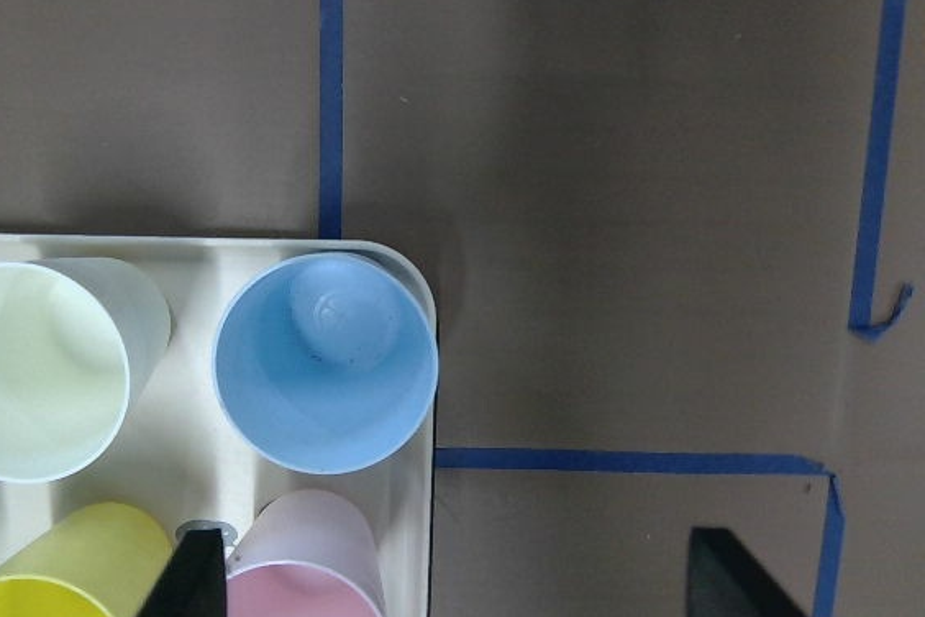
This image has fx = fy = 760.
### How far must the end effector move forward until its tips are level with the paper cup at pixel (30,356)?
15.3 cm

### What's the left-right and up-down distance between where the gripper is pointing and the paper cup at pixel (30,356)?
16.8 cm to the left; 0.5 cm up

